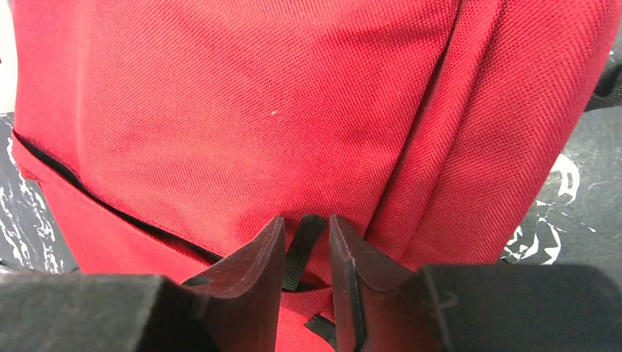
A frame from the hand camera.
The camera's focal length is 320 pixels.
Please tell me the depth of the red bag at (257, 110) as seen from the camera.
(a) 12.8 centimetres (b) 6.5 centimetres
(a)
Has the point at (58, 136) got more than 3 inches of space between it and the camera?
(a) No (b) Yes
(b)
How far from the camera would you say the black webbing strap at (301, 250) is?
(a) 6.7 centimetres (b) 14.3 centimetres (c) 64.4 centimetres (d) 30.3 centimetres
(b)
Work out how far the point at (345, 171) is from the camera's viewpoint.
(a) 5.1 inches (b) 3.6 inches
(a)
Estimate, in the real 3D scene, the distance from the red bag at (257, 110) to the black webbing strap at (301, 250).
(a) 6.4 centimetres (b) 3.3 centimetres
(a)
